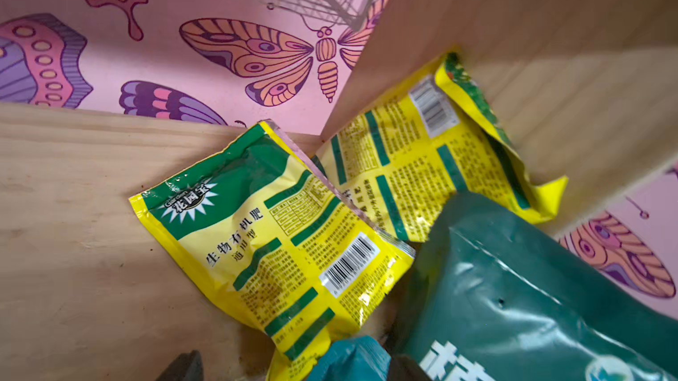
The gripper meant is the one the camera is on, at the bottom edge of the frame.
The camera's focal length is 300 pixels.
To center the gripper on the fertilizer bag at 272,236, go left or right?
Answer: left
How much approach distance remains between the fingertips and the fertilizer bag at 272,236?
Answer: around 8.2 centimetres
